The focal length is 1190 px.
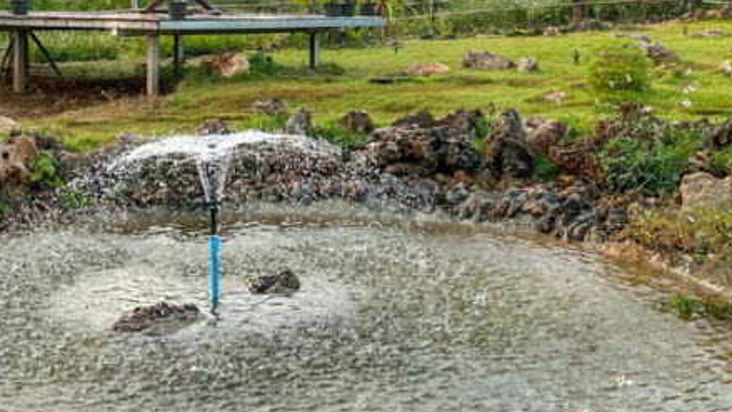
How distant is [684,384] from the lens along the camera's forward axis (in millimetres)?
5096

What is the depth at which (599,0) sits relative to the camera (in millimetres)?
23653

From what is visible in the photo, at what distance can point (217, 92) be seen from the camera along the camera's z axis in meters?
12.5

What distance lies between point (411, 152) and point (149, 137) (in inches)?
88.1

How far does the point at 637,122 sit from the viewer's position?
906 centimetres

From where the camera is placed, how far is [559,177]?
8.95m

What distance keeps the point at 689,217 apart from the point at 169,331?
11.1 feet

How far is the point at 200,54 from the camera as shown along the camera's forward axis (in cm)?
1731

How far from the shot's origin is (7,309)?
20.2 ft

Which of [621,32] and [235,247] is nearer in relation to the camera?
[235,247]

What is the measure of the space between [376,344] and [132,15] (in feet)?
27.4

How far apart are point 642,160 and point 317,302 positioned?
324 centimetres

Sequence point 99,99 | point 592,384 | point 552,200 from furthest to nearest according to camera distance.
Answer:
1. point 99,99
2. point 552,200
3. point 592,384

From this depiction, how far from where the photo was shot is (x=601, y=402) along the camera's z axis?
4854 mm

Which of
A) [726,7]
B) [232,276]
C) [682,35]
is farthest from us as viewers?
[726,7]

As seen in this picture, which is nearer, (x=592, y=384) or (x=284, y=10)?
(x=592, y=384)

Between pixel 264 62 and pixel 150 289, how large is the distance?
338 inches

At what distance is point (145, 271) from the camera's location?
6.98 m

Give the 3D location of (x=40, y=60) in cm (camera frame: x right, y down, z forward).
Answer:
(-458, -205, 1683)

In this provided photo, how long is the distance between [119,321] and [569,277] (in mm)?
2559

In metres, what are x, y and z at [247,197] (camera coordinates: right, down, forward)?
(-0.90, -0.07, 9.15)

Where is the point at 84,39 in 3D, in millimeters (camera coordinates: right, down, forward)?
(-4383, -2598, 18535)
